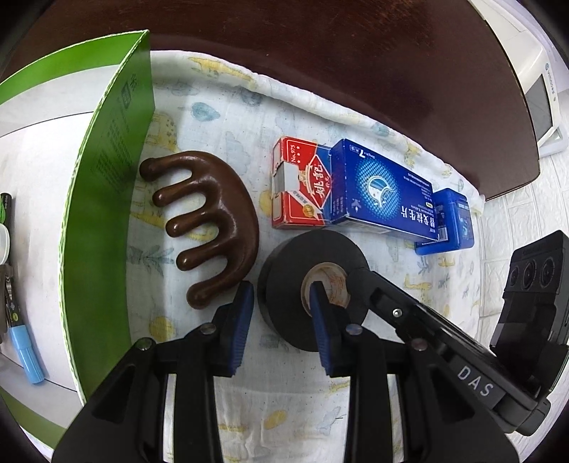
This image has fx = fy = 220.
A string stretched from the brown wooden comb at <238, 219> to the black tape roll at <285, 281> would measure 1.6 inches.
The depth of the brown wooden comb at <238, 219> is 4.5 inches.
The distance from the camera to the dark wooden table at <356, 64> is 4.5 inches.
